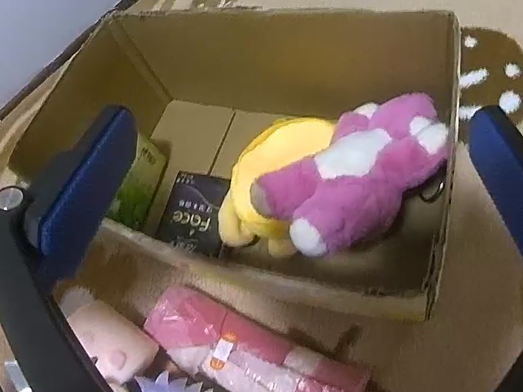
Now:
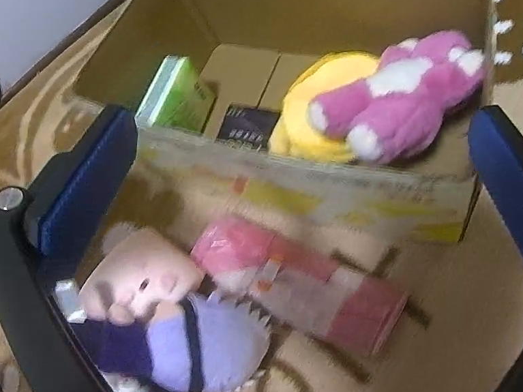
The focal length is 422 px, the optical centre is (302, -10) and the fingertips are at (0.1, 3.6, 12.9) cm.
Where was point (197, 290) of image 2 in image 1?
[146, 370]
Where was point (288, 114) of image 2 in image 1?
[236, 189]
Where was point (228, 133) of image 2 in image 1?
[177, 203]
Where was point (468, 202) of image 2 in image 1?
[424, 306]
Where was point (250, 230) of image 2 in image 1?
[203, 305]
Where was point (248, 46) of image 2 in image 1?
[202, 102]
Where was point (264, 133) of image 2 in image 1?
[214, 205]
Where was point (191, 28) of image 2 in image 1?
[140, 84]
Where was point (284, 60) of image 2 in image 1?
[238, 119]
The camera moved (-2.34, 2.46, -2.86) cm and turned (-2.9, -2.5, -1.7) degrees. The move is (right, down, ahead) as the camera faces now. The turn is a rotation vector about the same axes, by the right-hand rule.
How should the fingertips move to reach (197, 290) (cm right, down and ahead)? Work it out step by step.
Match in image 1: (146, 370)
Lens distortion: too large to triangulate
Estimated depth ≈ 20.2 cm
Right of the camera ≈ -6.4 cm
Down from the camera ≈ 18.2 cm
Offset = (right, down, depth) − fingertips = (-6.4, 18.2, 20.2) − (0.1, 3.6, 12.9) = (-6.5, 14.6, 7.3) cm
If I closed now, would that point be between the fingertips? no
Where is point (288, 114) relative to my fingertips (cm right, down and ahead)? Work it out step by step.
Match in image 1: (236, 189)
Lens distortion: too large to triangulate
Estimated depth ≈ 26.8 cm
Right of the camera ≈ -1.0 cm
Down from the camera ≈ 8.1 cm
Offset = (right, down, depth) − fingertips = (-1.0, 8.1, 26.8) − (0.1, 3.6, 12.9) = (-1.1, 4.5, 13.9) cm
If I closed now, would that point be between the fingertips? no
